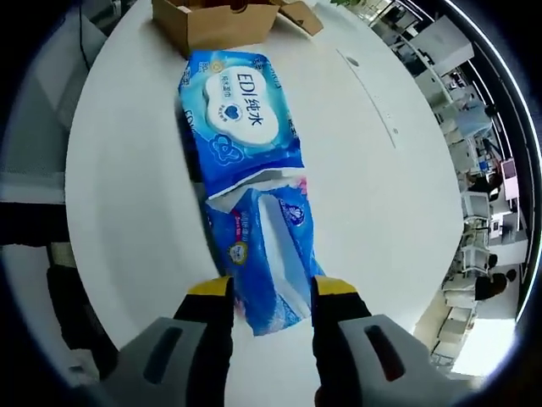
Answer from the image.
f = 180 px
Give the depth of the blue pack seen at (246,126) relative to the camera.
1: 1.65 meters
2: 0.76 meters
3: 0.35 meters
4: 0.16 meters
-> 4
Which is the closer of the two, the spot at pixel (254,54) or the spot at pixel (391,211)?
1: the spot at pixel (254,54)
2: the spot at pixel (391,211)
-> 1
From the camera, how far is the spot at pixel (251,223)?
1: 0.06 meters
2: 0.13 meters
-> 2
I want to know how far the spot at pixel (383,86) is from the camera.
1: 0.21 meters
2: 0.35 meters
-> 2
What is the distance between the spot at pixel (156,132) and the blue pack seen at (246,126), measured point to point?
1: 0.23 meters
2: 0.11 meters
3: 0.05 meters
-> 2
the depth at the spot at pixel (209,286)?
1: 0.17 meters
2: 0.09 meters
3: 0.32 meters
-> 2
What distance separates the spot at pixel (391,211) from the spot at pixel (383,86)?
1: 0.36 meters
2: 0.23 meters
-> 1
